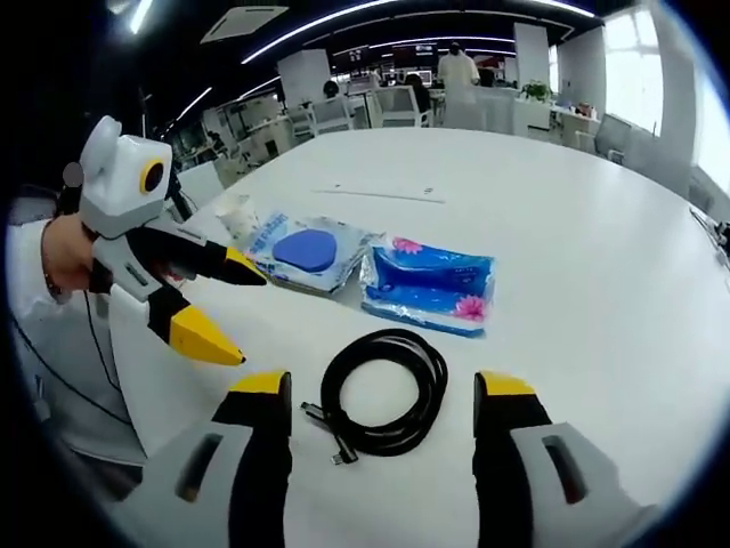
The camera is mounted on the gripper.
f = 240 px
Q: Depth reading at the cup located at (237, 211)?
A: 32.0 cm
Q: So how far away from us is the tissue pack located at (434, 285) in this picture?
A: 24.5 cm
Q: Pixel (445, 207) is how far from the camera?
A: 37.4 cm
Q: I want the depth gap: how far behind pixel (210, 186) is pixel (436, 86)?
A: 93.2 cm
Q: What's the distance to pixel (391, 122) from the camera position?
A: 229.7 cm
